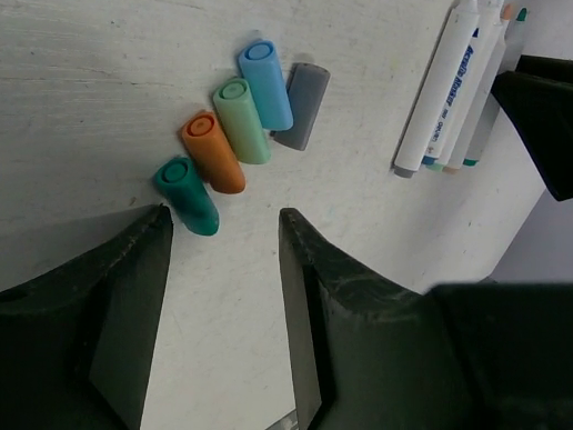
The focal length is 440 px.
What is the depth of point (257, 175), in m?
0.174
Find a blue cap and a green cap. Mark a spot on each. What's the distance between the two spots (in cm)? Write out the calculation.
Blue cap: at (260, 66), depth ≈ 13.4 cm
Green cap: at (232, 99), depth ≈ 13.4 cm
Gap across the image ≈ 1.3 cm
Depth gap = 13.4 - 13.4 = 0.0 cm
Distance = √(gap across the image² + depth gap²) = √(1.3² + 0.0²) = 1.3 cm
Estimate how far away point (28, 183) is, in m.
0.114
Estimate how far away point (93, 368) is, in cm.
8.3
